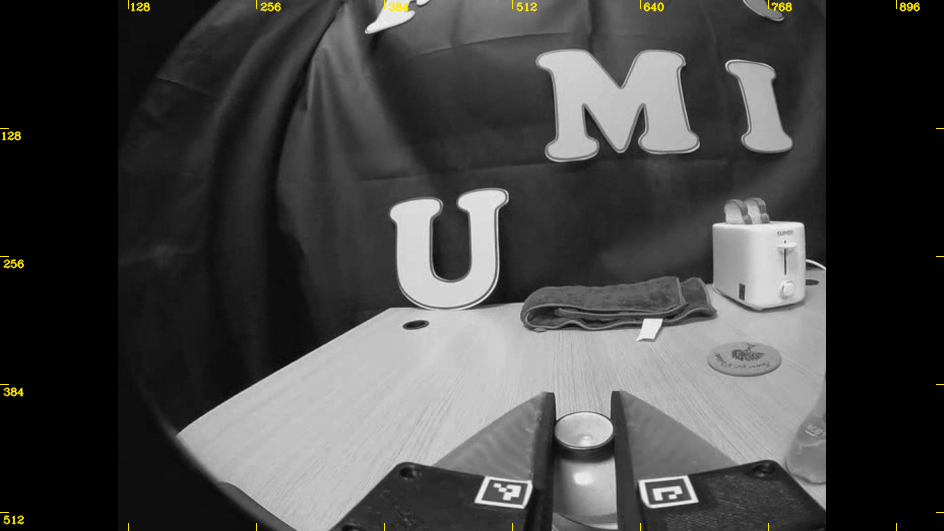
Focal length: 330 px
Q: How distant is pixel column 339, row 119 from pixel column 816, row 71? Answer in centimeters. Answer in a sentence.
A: The direct distance between pixel column 816, row 71 and pixel column 339, row 119 works out to 126.0 centimeters.
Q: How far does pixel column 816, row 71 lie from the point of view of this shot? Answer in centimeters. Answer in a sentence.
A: The distance from the camera to pixel column 816, row 71 is 30.0 centimeters.
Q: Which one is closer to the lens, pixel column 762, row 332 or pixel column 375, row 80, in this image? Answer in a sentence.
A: The nearer to the camera, of pixel column 762, row 332 and pixel column 375, row 80, is pixel column 762, row 332.
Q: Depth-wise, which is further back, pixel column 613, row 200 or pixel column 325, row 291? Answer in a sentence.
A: Given pixel column 613, row 200 and pixel column 325, row 291, the farther one from the lens is pixel column 325, row 291.
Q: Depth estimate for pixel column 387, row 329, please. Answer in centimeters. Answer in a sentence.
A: The depth of pixel column 387, row 329 is 61.1 centimeters.
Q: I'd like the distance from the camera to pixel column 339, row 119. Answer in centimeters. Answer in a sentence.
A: In camera coordinates, pixel column 339, row 119 has a depth of 75.1 centimeters.
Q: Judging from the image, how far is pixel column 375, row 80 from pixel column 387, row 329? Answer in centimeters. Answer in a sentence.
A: In the real scene, pixel column 375, row 80 and pixel column 387, row 329 are separated by 70.6 centimeters, point to point.
